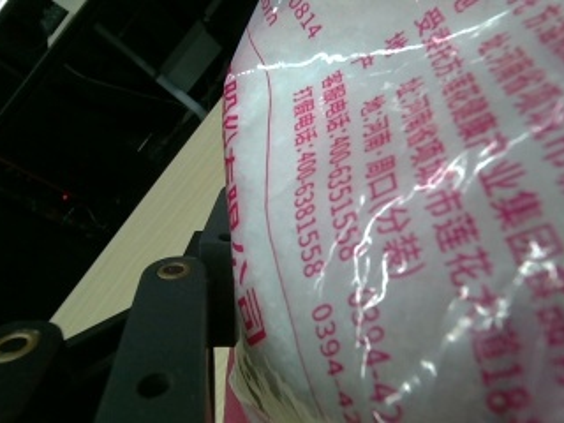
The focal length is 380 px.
From the lens, the point at (27, 184) is about 1.63m away.
The camera sees the point at (117, 201) at a depth of 1.87m.
The Euclidean distance from the point at (134, 36) to the point at (122, 46) measures 0.07m.
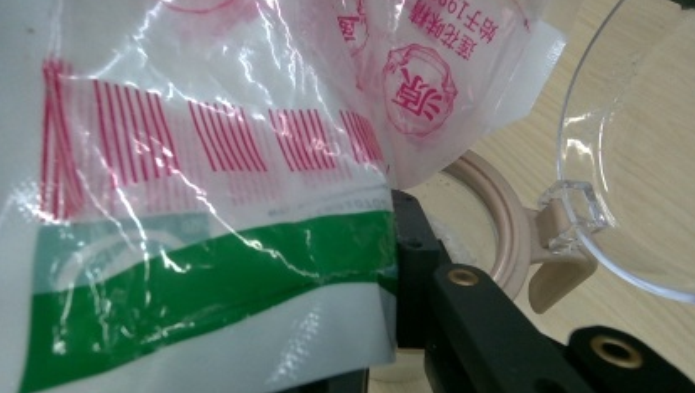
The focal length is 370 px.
From the lens, the point at (423, 276) is about 0.08m away.
The camera sees the point at (549, 378) at a depth of 0.05m.
The Euclidean distance from the point at (549, 378) to the point at (576, 96) measures 0.09m.
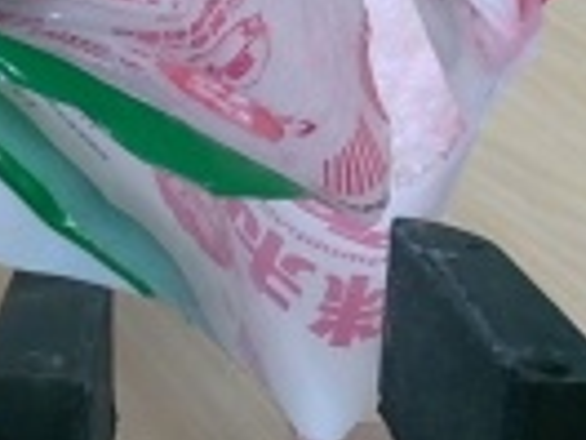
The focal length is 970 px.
From the lens, the point at (157, 42) is about 0.19m away.
The camera sees the point at (197, 340) at a depth of 0.33m.
The Euclidean distance from the point at (197, 340) to the point at (375, 433) measures 0.14m.
